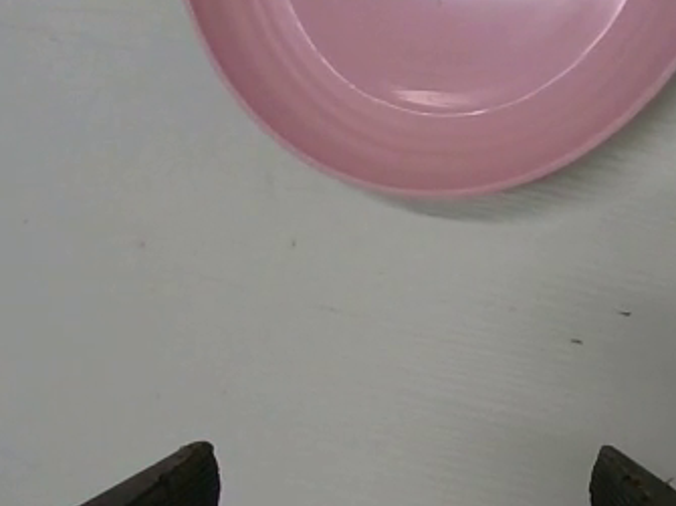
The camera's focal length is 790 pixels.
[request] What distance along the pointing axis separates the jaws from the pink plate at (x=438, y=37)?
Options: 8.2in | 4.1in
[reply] 8.2in
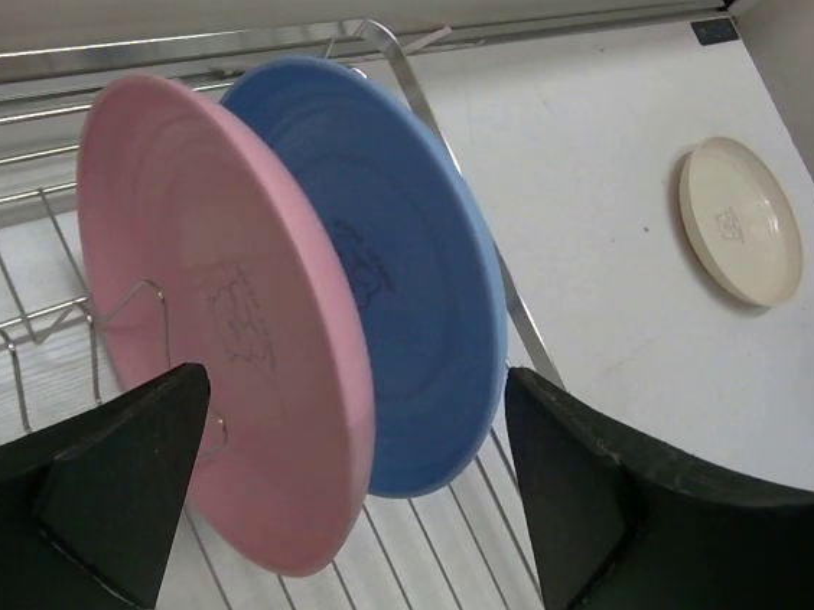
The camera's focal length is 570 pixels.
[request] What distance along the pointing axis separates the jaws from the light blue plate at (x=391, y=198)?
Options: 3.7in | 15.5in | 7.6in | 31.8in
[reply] 3.7in
